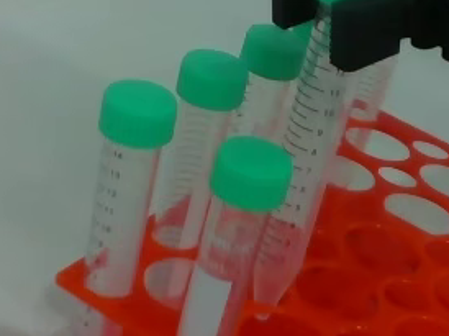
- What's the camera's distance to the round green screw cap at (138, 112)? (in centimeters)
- 25.4 centimeters.
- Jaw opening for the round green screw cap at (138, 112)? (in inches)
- 0.7 inches.
